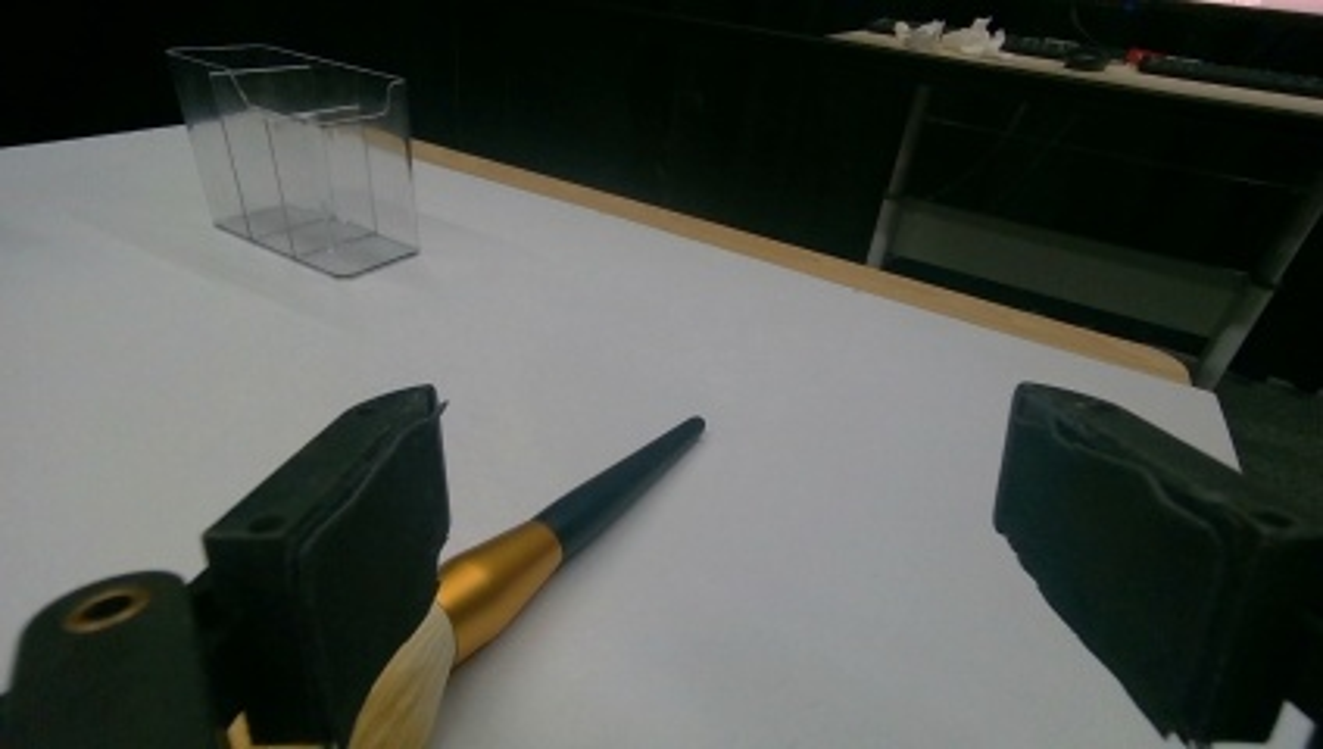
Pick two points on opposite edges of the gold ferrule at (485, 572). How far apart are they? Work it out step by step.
True size ≈ 2.3 cm
Endpoints: (469, 550), (517, 615)
Apparent size = √((517 − 469)² + (615 − 550)²) = 81 px
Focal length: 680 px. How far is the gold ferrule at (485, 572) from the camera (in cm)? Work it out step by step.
Depth = focal length × true size / apparent size = 680 × 2.3 / 81 = 19.3 cm
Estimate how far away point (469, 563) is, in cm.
19.1
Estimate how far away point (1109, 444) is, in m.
0.075
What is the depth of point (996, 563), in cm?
24.1
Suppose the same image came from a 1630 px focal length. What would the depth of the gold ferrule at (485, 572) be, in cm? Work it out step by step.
Depth = focal length × true size / apparent size = 1630 × 2.3 / 81 = 46.3 cm
